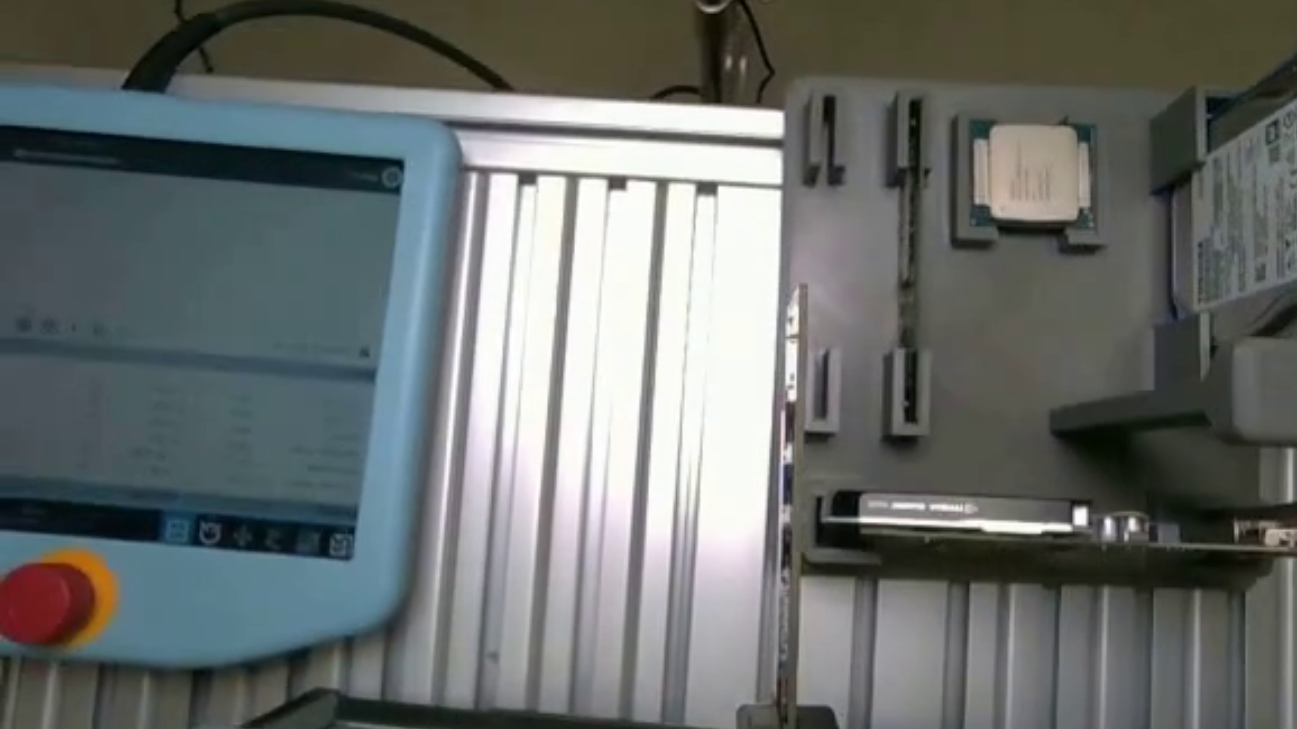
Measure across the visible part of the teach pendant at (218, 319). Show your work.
True size ≈ 22.4 cm
Opposite edges: (198, 665), (231, 105)
Apparent size = √((231 − 198)² + (665 − 105)²) = 561 px
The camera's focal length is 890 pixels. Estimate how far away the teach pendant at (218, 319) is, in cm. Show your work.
Distance = focal length × true size ÷ apparent size = 890 × 22.4 ÷ 561 = 35.5 cm
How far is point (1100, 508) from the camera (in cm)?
37.1
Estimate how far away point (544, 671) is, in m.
0.370
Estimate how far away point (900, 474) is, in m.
0.372
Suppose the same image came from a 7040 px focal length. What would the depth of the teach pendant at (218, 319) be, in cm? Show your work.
Distance = focal length × true size ÷ apparent size = 7040 × 22.4 ÷ 561 = 281.1 cm
